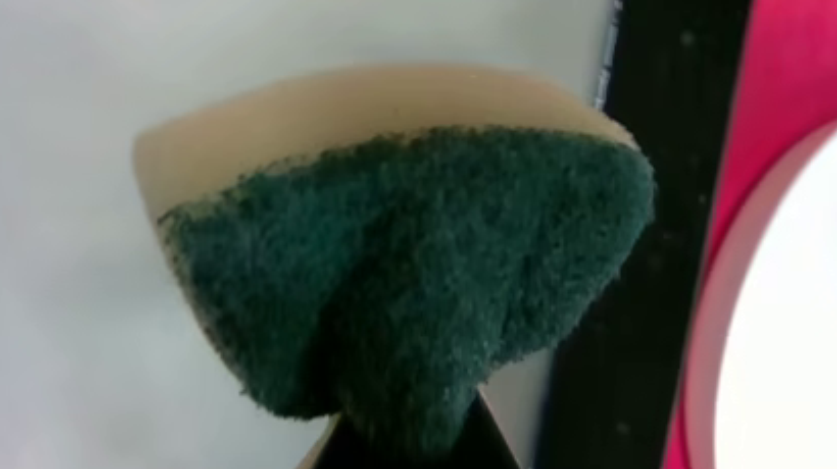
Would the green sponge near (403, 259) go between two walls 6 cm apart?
Yes
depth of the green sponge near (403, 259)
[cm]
7.3 cm
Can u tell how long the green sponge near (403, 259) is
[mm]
55 mm
